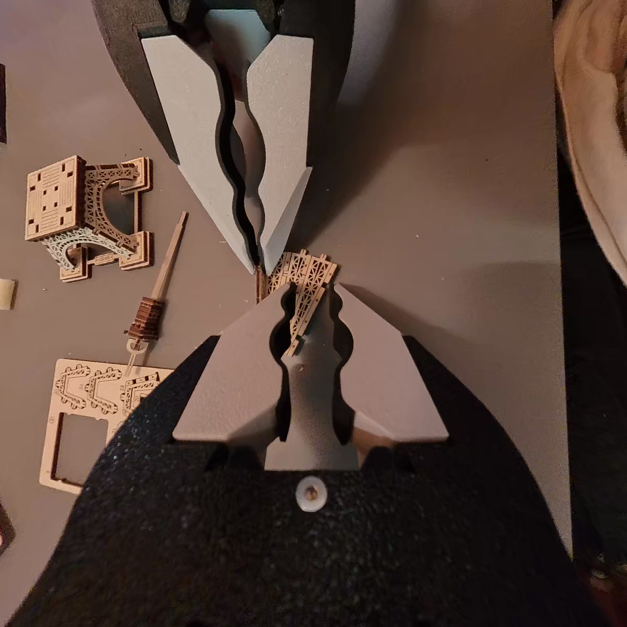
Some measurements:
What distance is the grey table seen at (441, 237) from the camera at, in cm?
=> 14.2 cm.
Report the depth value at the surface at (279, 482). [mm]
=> 52 mm.
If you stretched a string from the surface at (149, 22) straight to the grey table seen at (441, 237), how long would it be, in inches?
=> 5.9 in.
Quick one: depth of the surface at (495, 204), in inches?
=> 5.4 in.
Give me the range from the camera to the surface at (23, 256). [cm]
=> 22.5 cm.
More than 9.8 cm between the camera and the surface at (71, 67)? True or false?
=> True.
